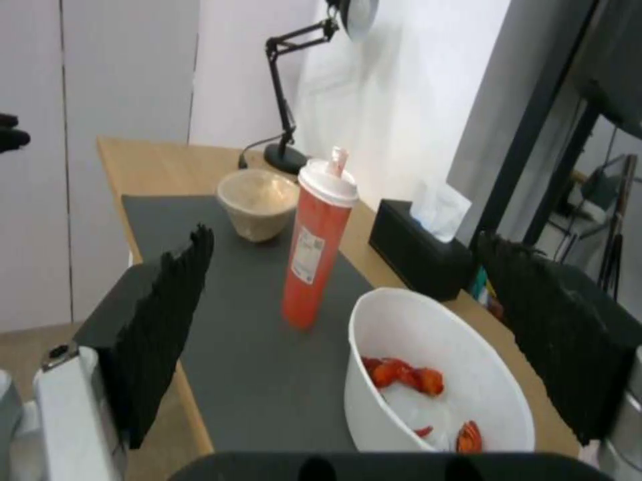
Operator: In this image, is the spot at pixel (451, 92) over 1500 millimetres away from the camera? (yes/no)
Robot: no
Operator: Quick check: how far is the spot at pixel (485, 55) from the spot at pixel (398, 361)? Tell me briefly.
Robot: 600 millimetres
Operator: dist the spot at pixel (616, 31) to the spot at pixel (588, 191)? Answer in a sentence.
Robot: I'd say 1720 millimetres.
